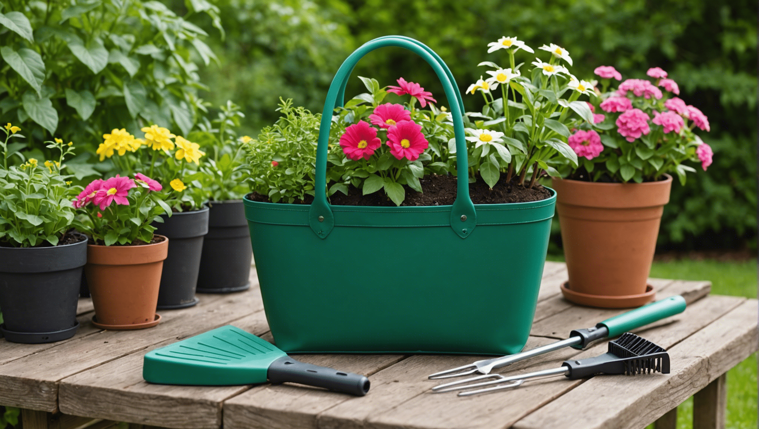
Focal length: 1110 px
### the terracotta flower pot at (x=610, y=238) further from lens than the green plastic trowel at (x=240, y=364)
Yes.

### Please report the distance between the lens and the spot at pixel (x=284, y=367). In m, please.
Approximately 1.315 m.

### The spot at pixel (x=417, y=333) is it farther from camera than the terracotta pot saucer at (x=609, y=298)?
No.

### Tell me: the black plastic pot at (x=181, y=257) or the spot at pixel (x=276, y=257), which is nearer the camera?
The spot at pixel (x=276, y=257).

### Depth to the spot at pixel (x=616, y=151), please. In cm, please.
Approximately 165.9 cm.

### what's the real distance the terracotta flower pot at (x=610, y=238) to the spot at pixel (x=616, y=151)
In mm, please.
Approximately 131 mm.

